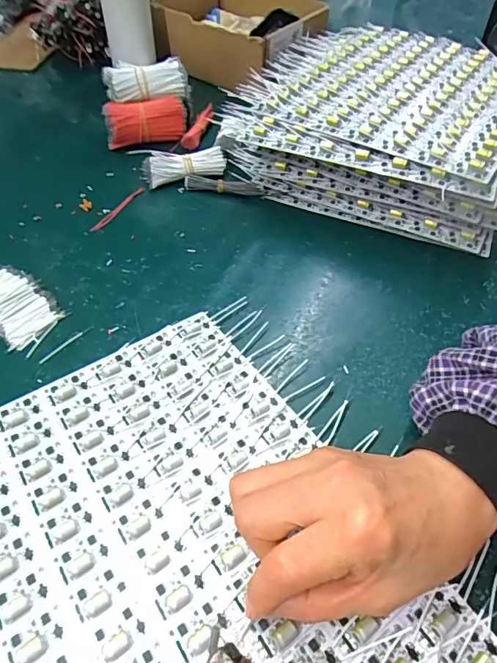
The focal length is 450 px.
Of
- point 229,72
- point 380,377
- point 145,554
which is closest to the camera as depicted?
point 145,554

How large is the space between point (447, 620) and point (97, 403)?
0.246m

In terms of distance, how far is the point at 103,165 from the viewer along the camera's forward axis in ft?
1.766

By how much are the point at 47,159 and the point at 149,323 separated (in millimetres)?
303

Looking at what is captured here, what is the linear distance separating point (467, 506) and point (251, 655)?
0.424 feet

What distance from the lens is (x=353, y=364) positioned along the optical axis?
13.77 inches

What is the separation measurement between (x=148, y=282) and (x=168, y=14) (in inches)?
19.76

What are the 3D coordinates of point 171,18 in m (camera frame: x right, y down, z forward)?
(-0.114, -0.460, 0.669)

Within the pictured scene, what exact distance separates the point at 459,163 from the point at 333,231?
12.6cm

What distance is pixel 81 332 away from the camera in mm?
364

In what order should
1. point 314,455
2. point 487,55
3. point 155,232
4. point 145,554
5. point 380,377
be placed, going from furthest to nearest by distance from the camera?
point 487,55 > point 155,232 > point 380,377 > point 145,554 > point 314,455

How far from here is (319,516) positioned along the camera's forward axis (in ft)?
0.662

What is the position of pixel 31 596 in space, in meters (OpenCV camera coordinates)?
(-0.115, 0.140, 0.240)

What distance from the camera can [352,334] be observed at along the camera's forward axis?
0.369m

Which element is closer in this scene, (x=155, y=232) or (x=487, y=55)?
(x=155, y=232)

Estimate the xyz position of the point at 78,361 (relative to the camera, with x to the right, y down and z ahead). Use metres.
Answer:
(-0.130, 0.023, 0.347)

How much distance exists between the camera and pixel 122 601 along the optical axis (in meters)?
0.240

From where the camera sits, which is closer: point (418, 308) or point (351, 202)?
point (418, 308)

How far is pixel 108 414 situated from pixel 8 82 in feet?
2.460

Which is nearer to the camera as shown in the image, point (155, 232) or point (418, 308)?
point (418, 308)

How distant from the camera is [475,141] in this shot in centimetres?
42.3

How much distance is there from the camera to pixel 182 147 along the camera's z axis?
563 mm

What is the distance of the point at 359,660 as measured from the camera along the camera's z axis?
226 millimetres
